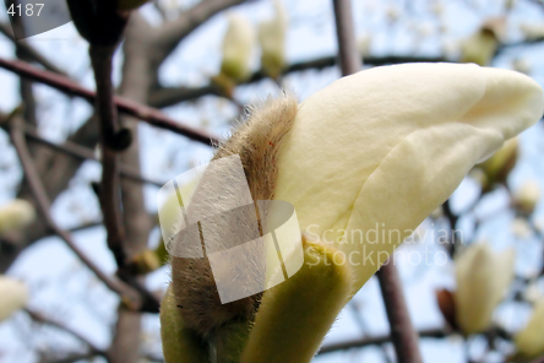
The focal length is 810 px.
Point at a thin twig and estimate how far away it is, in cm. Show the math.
Position in the image: (109, 150)
Endpoints: (102, 47), (119, 267)
Apparent size = √((119 - 102)² + (267 - 47)²) = 221 px
Real size ≈ 4.5 cm
Depth = focal length · real size / apparent size = 810 · 4.5 / 221 = 16.5 cm
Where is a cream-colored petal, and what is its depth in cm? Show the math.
Position in the image: (397, 145)
Endpoints: (279, 199), (532, 81)
Apparent size = √((532 - 279)² + (199 - 81)²) = 279 px
Real size ≈ 3.8 cm
Depth = focal length · real size / apparent size = 810 · 3.8 / 279 = 11.0 cm
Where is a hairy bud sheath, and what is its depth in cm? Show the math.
Position in the image: (260, 187)
Endpoints: (194, 329), (284, 96)
Apparent size = √((284 - 194)² + (329 - 96)²) = 250 px
Real size ≈ 3.4 cm
Depth = focal length · real size / apparent size = 810 · 3.4 / 250 = 11.0 cm
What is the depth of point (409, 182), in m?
0.110
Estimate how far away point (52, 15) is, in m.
0.130
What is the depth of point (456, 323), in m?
0.231
